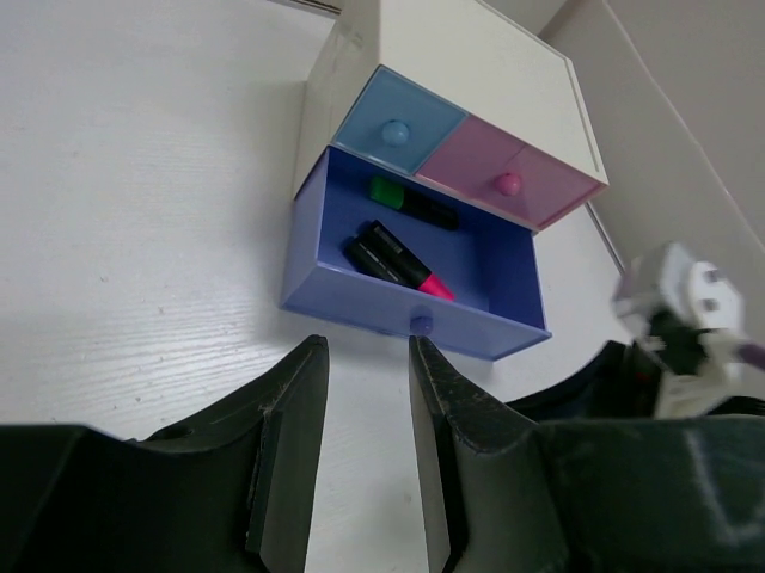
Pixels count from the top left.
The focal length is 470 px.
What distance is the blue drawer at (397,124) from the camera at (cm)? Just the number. 34.1
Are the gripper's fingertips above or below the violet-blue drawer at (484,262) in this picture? Below.
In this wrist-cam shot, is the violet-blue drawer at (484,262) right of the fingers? Yes.
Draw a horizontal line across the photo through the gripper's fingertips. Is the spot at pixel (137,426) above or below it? Below.
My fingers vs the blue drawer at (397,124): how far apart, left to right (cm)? 1.5 to the right
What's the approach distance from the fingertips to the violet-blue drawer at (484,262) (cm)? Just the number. 26.9
